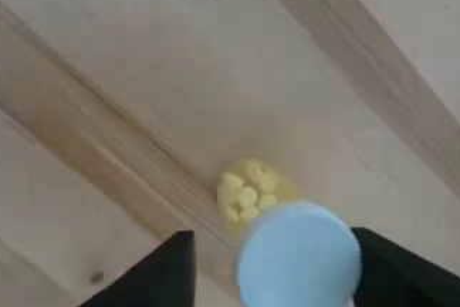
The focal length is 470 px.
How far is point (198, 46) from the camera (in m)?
0.143
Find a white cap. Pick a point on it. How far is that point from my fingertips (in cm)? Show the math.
Where the fingertips would meet: pixel (283, 253), depth ≈ 10.9 cm
White cap: pixel (298, 262), depth ≈ 9.6 cm
Ahead = object depth - fingertip depth = 9.6 - 10.9 = -1.3 cm
Right of the fingertips ≈ 0.2 cm
Down from the fingertips ≈ 0.0 cm
Total distance = √(ahead² + right² + down²) = √((-1.3)² + 0.2² + 0.0²) = 1.3 cm
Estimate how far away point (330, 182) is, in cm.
15.8
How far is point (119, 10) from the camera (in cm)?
13.8
